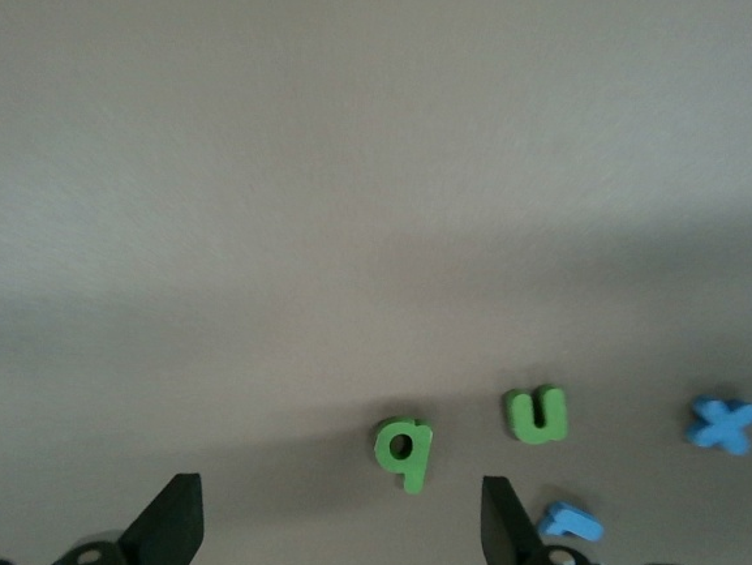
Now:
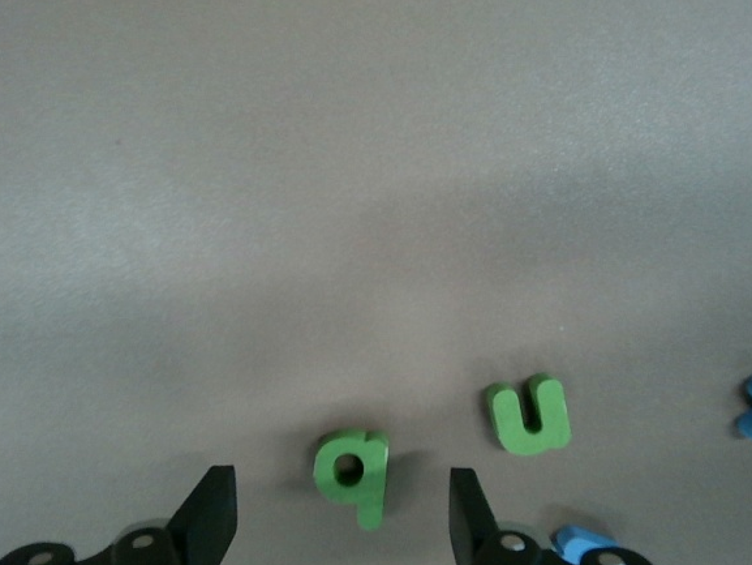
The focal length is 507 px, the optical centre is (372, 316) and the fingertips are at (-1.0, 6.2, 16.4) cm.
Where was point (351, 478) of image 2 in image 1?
[403, 453]
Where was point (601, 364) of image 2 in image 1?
[593, 380]
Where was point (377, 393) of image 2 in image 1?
[412, 389]
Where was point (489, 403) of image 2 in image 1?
[508, 404]
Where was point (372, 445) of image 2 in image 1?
[420, 429]
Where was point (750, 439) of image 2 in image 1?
[693, 442]
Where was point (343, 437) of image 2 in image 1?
[399, 422]
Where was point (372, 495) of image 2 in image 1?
[417, 467]
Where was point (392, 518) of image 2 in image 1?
[429, 487]
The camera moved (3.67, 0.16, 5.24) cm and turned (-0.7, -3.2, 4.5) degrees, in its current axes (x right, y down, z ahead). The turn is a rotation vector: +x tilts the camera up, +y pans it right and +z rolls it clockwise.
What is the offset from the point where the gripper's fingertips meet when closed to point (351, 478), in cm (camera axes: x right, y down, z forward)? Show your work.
Same point in image 1: (403, 453)
Lens distortion: small
Corrected for the turn = (403, 453) rotated by (0.7, 3.2, -4.5) degrees = (442, 443)
Disparity in x = 442 - 351 = 91 px
Pixels from centre = 442 - 372 = 70 px
Depth = (focal length * move right - pixels from centre * move ahead) / disparity = (507 * 3.67 - 70 * 5.24) / 91 = (1860.69 - 366.8) / 91 = 1493.89 / 91 = 16.4 cm
Right of the camera = (x - centre x) * depth / focal length = (351 - 372) * 16.4 / 507 = -0.7 cm
Down from the camera = (y - centre y) * depth / focal length = (478 - 316) * 16.4 / 507 = 5.2 cm
From the fingertips = (right, down, depth) - fingertips = (-0.7, 5.2, 16.4) - (-1.0, 6.2, 16.4) = (0.3, -1.0, 0.0) cm
Between the fingers? yes
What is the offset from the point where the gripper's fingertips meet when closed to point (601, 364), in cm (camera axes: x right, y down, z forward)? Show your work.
Same point in image 1: (593, 380)
Lens distortion: small
Corrected for the turn = (593, 380) rotated by (0.7, 3.2, -4.5) degrees = (632, 356)
Disparity in x = 632 - 601 = 31 px
Pixels from centre = 632 - 372 = 260 px
Depth = (focal length * move right - pixels from centre * move ahead) / disparity = (507 * 3.67 - 260 * 5.24) / 31 = (1860.69 - 1362.4) / 31 = 498.29 / 31 = 16.1 cm
Right of the camera = (x - centre x) * depth / focal length = (601 - 372) * 16.1 / 507 = 7.3 cm
Down from the camera = (y - centre y) * depth / focal length = (364 - 316) * 16.1 / 507 = 1.5 cm
From the fingertips = (right, down, depth) - fingertips = (7.3, 1.5, 16.1) - (-1.0, 6.2, 16.4) = (8.3, -4.7, -0.3) cm
Between the fingers? no
